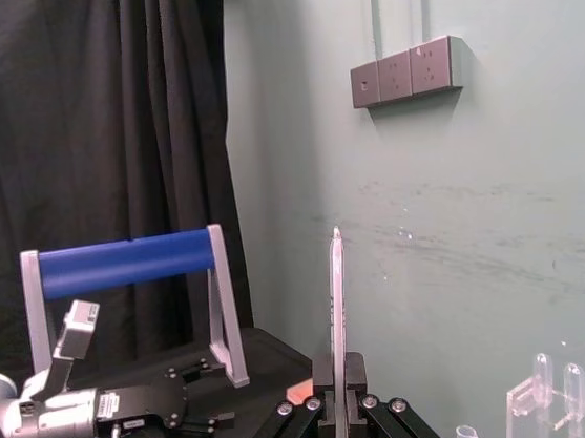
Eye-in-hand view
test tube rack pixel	(x=523, y=396)
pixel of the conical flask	no conical flask in this image
